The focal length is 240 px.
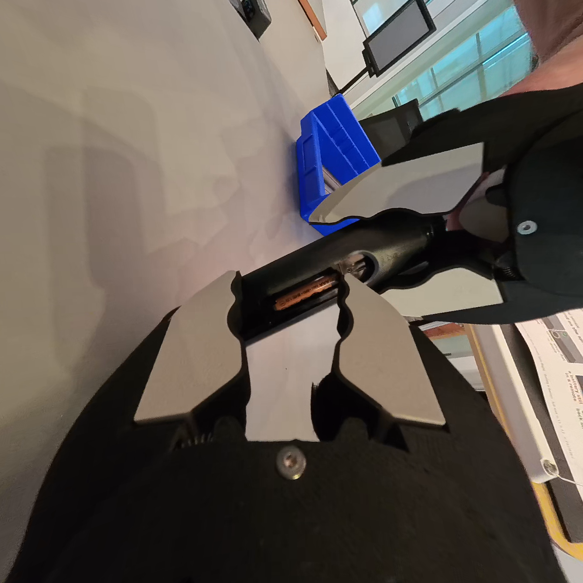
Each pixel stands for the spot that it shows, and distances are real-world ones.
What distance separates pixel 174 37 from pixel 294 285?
0.347m

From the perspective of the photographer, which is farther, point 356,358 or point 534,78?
point 534,78

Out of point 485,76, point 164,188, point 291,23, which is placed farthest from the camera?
point 485,76

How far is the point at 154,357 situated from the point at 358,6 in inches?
220.58

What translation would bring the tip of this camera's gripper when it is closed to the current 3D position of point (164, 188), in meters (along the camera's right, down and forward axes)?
(-0.108, -0.079, 0.064)

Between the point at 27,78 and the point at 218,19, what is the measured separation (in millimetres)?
354

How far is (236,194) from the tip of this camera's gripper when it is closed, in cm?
18.1

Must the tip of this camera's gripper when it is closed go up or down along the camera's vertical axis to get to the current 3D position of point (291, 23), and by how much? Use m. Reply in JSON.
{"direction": "up", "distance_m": 1.091}

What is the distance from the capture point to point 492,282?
122 mm

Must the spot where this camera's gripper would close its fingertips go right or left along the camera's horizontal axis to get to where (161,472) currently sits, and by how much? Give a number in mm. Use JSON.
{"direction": "left", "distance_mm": 25}

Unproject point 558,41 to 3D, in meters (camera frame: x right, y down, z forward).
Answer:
(0.143, -0.134, 0.131)

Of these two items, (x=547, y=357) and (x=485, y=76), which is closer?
(x=547, y=357)

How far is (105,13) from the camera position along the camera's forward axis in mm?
216

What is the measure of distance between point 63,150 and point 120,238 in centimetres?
6.3

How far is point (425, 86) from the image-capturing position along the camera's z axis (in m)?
4.326

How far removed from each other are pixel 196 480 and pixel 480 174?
14.4 cm

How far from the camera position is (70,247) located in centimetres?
14.5

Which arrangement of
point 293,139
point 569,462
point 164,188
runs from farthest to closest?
point 293,139 > point 569,462 > point 164,188

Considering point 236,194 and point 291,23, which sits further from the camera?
point 291,23

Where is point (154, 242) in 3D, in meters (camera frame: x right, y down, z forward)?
(-0.104, -0.038, 0.187)

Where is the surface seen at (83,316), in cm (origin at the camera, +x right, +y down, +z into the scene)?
(-11.9, 1.4, 14.0)

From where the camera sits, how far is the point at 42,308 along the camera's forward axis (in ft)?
0.420

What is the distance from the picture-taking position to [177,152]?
231mm

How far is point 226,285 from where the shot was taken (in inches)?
4.41

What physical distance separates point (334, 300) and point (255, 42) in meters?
0.571

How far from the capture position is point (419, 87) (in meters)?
4.353

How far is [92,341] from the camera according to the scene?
0.458 feet
